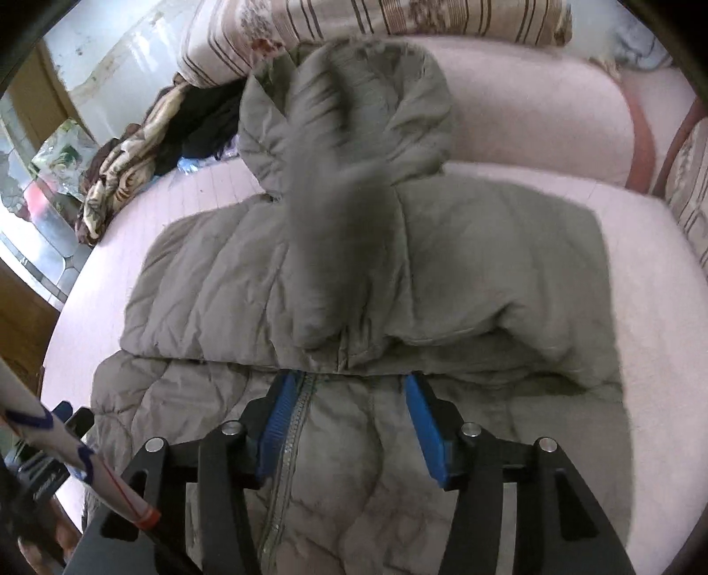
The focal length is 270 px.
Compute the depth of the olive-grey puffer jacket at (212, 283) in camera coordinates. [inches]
8.1
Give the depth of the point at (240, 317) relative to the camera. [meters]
0.181
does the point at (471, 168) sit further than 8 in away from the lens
Yes.
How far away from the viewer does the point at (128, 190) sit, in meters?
0.494
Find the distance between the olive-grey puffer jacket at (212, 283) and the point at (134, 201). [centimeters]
60.2
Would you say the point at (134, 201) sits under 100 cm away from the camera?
Yes.
